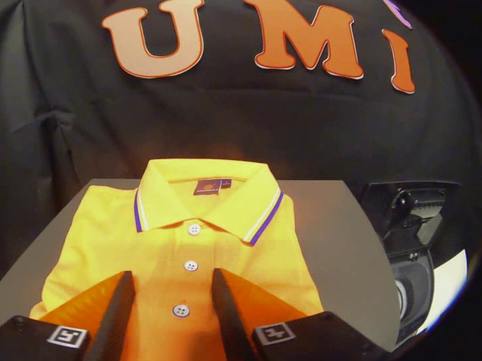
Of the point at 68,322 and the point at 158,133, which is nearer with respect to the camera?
the point at 68,322

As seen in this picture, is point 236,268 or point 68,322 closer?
point 68,322

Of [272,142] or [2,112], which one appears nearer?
[2,112]

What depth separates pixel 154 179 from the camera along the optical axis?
10.52 inches

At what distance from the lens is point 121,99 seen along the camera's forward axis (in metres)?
0.564

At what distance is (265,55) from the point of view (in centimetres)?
53.0

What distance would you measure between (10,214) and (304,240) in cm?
72.3

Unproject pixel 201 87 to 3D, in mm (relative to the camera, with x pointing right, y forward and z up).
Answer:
(-98, 575, 315)

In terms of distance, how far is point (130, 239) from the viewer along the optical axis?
20.1cm

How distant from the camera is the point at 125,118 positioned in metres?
0.604

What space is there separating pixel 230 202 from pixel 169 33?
0.580 m

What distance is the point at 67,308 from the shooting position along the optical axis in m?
0.065

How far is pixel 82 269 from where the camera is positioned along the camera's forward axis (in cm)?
15.5

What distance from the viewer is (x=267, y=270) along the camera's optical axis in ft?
0.616

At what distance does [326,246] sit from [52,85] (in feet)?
2.671

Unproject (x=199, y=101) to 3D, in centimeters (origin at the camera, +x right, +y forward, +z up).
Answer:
(-11.1, 60.2, 27.0)

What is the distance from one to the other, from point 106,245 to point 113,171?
1.983 ft
